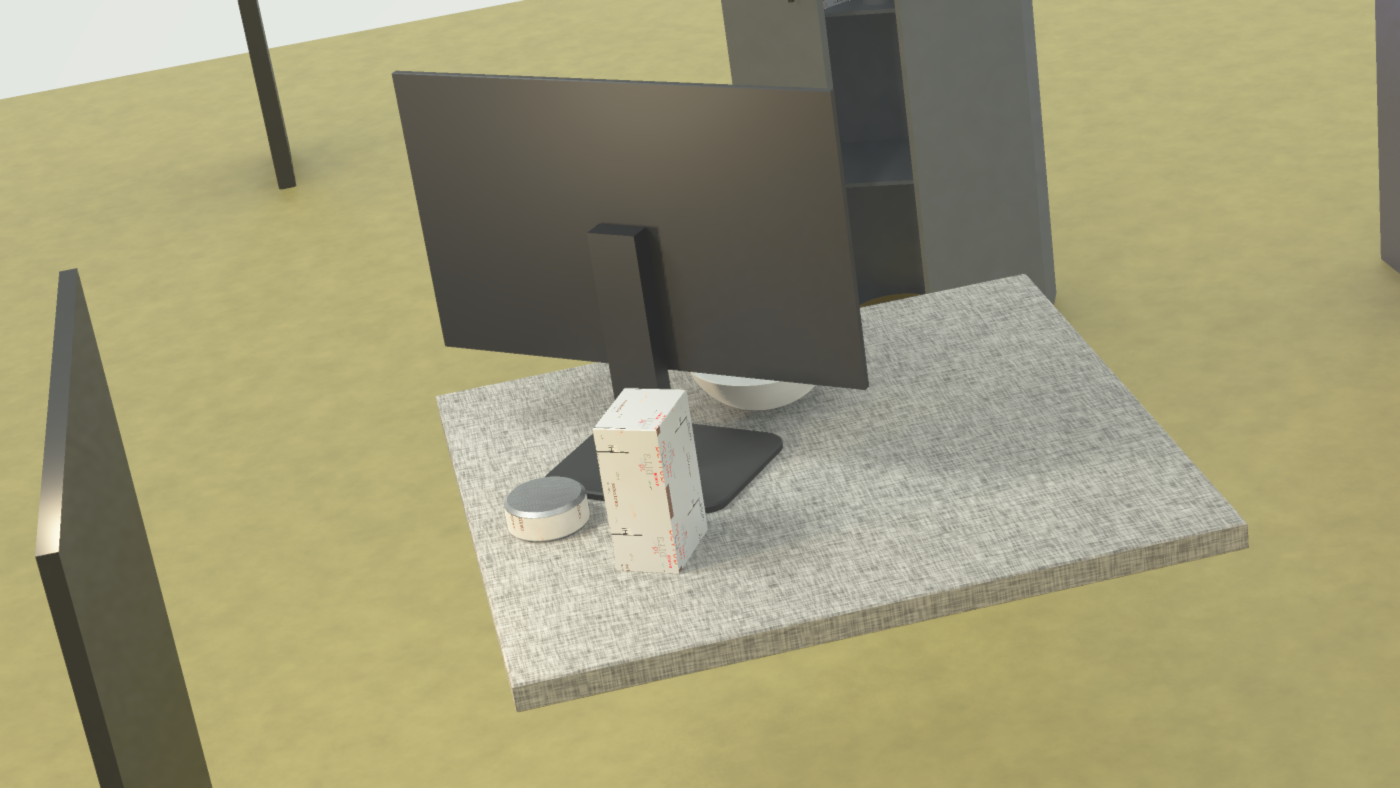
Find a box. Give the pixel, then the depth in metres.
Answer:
(650, 480), 2.436 metres

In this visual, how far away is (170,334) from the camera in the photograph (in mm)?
5191

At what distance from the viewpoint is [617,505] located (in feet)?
8.07

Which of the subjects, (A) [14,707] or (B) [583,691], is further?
(A) [14,707]

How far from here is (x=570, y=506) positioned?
8.412ft

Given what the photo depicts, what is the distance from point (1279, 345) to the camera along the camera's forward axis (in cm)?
444.3

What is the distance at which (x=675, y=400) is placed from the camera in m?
2.46

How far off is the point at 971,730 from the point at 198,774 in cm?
109.5

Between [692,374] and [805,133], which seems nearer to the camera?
[805,133]

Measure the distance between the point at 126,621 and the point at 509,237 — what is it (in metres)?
0.55

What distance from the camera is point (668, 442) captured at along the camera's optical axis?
243.9 centimetres

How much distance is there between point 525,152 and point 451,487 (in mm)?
1859

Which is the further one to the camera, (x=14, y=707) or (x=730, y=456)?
(x=14, y=707)

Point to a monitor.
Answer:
(640, 236)

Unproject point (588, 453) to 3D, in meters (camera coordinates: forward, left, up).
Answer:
(2.720, 0.120, -0.064)

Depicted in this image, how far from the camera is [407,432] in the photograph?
460.8 cm

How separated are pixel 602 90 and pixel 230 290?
9.848 ft

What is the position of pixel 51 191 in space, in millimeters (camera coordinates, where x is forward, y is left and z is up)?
(6123, 1565, 489)

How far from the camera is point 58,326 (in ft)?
8.69
